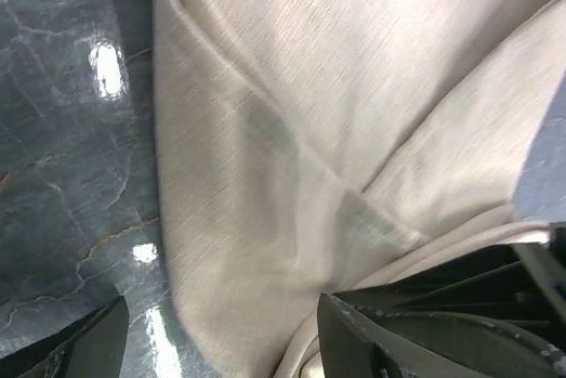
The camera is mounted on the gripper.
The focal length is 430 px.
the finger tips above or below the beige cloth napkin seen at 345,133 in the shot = Below
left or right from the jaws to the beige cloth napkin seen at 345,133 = Right
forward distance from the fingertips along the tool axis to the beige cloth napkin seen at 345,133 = 68 mm
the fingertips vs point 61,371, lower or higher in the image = Higher
